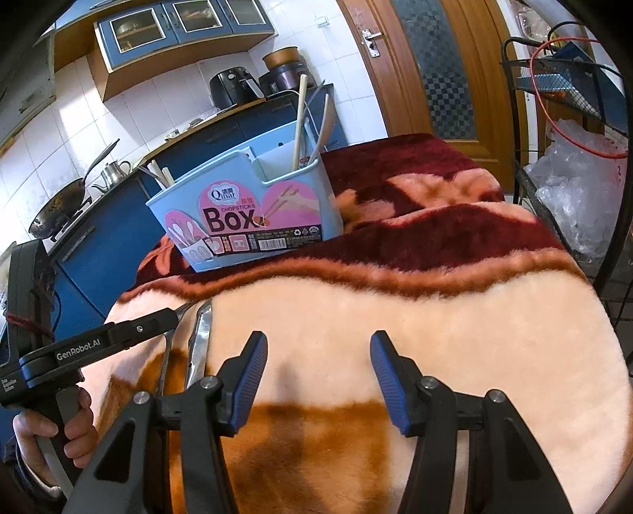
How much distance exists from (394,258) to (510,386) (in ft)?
0.380

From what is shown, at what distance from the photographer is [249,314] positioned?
177mm

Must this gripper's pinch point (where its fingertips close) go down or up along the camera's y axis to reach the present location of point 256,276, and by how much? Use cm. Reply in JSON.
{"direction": "up", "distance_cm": 3.5}

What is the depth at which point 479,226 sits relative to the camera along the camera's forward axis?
0.156 meters

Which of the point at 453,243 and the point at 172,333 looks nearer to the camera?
the point at 453,243

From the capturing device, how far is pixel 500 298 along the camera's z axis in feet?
0.367

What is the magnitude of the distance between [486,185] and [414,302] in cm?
18.0

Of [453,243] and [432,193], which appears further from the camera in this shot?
[432,193]

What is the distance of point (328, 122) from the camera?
0.167m

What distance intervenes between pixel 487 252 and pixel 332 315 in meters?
0.116

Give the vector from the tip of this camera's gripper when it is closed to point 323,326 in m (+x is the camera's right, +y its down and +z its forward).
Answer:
(0.003, -0.005, 0.018)

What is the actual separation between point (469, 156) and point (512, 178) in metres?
0.290

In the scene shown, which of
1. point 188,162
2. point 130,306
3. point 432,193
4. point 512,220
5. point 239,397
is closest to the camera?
point 239,397

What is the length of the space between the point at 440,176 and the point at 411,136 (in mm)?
220

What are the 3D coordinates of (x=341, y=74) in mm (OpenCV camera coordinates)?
(146, -1200, 1079)

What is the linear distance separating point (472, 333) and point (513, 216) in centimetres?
12.2

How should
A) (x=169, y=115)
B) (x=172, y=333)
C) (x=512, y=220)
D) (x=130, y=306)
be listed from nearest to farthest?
(x=512, y=220) → (x=172, y=333) → (x=130, y=306) → (x=169, y=115)

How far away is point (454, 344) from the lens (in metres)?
0.107

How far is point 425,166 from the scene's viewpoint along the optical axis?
0.262m

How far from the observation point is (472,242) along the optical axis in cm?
14.9

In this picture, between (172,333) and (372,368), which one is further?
(172,333)

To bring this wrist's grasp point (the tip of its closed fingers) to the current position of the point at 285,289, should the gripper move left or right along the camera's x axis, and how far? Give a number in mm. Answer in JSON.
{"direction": "left", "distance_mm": 26}

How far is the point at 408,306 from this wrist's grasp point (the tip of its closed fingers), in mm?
55

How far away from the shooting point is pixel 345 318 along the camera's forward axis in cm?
14.6

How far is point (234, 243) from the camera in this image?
0.227 metres

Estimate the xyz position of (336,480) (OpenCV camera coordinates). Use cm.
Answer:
(0.8, 9.0, 7.8)

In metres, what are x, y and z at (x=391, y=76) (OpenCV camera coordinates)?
(0.387, -1.031, 0.900)
